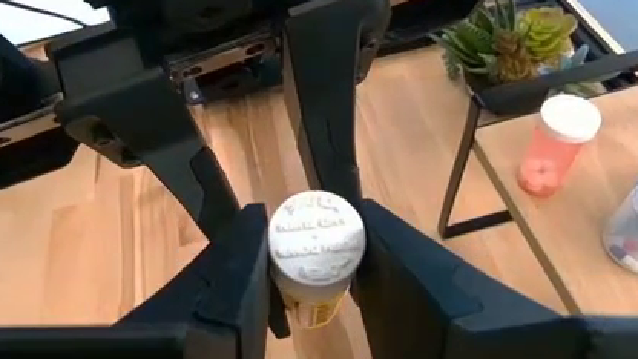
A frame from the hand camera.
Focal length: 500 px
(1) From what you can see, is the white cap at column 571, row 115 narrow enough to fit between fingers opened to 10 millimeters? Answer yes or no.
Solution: No.
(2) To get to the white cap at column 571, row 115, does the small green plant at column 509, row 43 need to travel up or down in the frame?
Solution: Down.
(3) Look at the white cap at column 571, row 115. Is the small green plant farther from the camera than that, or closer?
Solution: Farther.
